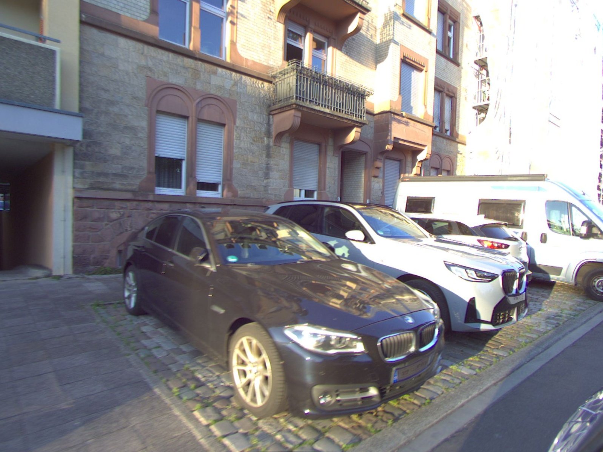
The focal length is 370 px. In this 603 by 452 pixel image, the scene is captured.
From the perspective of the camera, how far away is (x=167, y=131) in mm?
8596

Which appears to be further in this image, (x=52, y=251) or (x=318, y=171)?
(x=318, y=171)

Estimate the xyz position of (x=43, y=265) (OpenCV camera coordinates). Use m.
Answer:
(-5.34, 0.79, 7.61)

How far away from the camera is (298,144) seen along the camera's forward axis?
444 inches

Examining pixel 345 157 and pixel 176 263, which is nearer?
pixel 176 263

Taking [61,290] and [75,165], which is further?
[75,165]

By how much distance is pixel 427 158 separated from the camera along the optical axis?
1577 cm

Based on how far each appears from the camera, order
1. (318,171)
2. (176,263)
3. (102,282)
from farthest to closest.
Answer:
1. (318,171)
2. (102,282)
3. (176,263)

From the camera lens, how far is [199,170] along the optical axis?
9198 millimetres

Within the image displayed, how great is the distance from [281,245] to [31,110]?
4.78 m

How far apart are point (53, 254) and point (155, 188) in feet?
8.02

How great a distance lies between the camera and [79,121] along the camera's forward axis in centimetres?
651

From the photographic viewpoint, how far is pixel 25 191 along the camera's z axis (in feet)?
36.0

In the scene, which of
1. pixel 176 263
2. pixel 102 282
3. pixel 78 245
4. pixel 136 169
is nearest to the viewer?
pixel 176 263

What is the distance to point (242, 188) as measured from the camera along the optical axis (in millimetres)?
9764

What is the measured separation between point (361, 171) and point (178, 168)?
6723mm

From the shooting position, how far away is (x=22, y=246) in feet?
37.7

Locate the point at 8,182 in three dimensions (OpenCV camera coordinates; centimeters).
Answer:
(-1252, -179, 1562)

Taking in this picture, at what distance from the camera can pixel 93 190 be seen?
23.9ft

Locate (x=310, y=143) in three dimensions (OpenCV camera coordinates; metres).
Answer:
(0.28, -2.48, 11.61)

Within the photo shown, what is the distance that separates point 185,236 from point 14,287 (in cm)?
399

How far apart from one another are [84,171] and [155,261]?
13.7ft

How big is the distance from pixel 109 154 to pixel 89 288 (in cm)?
286
